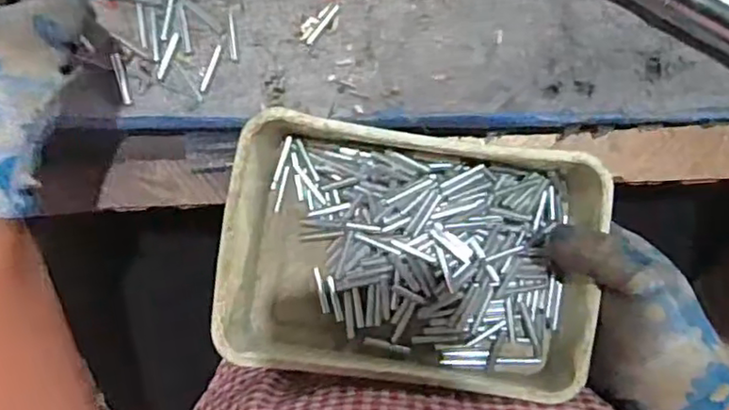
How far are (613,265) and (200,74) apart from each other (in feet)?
0.836

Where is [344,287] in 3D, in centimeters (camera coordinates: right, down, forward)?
(-1.1, 5.0, 36.9)

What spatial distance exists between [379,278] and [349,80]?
118 mm

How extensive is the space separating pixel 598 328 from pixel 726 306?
660 mm

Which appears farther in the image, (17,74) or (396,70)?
(396,70)

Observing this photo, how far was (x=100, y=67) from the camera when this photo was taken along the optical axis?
376 mm

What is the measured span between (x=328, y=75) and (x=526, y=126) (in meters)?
0.120

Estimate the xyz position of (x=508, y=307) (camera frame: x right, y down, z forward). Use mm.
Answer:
(86, 61, 360)

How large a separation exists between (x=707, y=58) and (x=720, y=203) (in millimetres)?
533

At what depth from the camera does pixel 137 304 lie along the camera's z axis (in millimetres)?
505

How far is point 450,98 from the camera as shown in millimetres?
376

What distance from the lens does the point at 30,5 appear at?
0.939 ft

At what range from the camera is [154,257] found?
20.03 inches

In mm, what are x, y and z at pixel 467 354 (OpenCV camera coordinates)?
(62, 89, 362)

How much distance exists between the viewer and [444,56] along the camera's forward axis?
0.382m

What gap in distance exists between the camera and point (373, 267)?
36.7 centimetres

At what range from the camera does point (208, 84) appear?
0.381 m

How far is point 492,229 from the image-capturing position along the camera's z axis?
0.362 metres

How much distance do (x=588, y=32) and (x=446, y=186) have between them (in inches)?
5.16

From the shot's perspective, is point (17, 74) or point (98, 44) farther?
point (98, 44)
